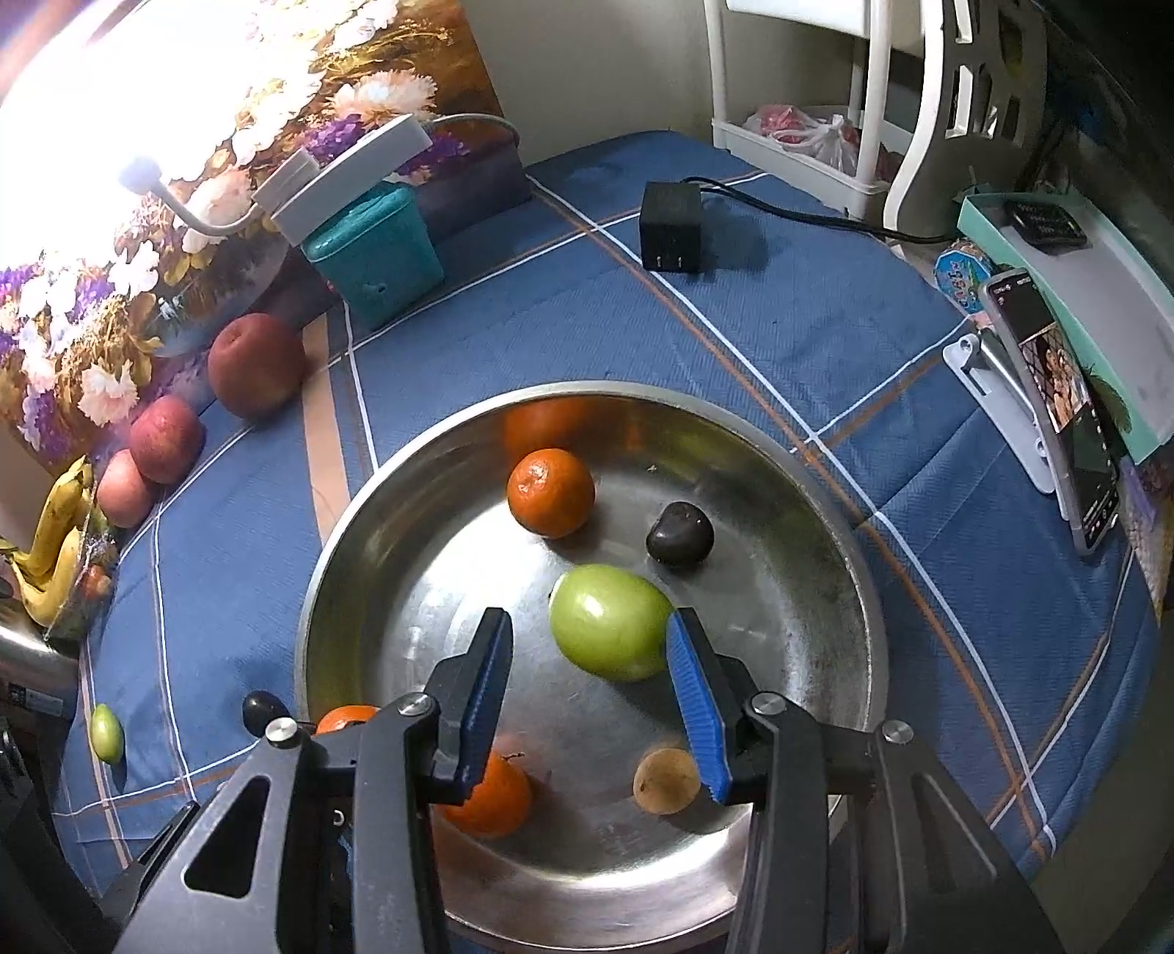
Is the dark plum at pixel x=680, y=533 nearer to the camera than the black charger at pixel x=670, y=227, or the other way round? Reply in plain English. Between the dark plum at pixel x=680, y=533 and the black charger at pixel x=670, y=227, the nearer to the camera turns out to be the dark plum.
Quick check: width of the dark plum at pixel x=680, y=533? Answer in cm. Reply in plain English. The dark plum at pixel x=680, y=533 is approximately 2.4 cm in width.
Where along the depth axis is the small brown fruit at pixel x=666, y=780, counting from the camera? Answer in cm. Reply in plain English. From where the picture was taken, the small brown fruit at pixel x=666, y=780 is about 13.4 cm away.
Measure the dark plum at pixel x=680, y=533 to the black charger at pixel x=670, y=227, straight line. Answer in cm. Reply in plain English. A straight line from the dark plum at pixel x=680, y=533 to the black charger at pixel x=670, y=227 would be 18.6 cm long.
